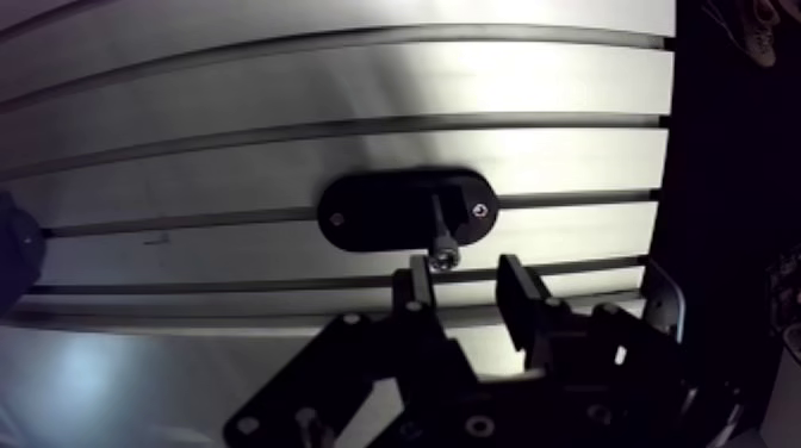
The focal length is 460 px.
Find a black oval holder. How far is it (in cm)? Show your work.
Position in the image: (368, 215)
Edge pixels: (316, 218), (496, 218)
Size in the image = 496 - 316 = 180 px
Physical size ≈ 10.4 cm
Depth = focal length × physical size / size in the image = 460 × 10.4 / 180 = 26.6 cm
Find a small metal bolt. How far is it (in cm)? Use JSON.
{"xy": [441, 235], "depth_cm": 23.1}
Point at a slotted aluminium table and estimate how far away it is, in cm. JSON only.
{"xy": [356, 85], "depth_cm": 23.7}
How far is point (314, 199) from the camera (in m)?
0.27
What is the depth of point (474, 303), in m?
0.30
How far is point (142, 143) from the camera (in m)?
0.25
